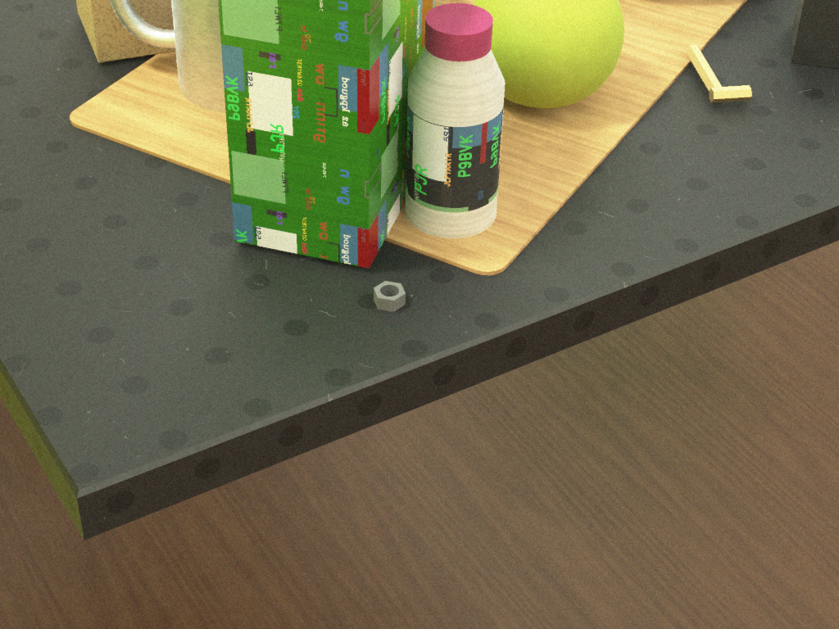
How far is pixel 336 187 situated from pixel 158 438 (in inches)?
5.59

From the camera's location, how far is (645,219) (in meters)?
0.738

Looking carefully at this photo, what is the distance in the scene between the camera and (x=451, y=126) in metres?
0.679

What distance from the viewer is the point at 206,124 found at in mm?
792

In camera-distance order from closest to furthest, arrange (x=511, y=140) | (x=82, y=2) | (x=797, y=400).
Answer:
(x=511, y=140)
(x=82, y=2)
(x=797, y=400)

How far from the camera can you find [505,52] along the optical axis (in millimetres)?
769

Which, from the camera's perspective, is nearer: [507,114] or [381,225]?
[381,225]

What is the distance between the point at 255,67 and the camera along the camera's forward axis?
0.648 m

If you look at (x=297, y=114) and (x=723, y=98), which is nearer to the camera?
(x=297, y=114)

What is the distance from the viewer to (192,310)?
2.213ft

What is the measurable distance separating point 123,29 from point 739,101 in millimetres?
340

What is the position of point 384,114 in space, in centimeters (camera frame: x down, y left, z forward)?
(-8.9, 1.5, 66.9)

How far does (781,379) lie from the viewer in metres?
1.836

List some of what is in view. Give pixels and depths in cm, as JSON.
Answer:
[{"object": "bottle", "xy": [454, 125], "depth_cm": 67.9}]

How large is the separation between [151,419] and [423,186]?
0.573 feet

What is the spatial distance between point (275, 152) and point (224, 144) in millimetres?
112

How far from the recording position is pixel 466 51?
0.663 m

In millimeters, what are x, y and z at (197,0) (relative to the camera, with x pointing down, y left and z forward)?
(-159, 112, 763)
